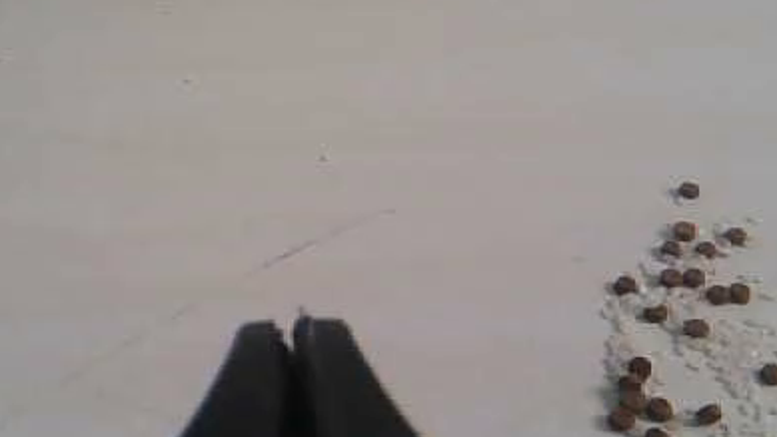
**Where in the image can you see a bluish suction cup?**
Not in view.

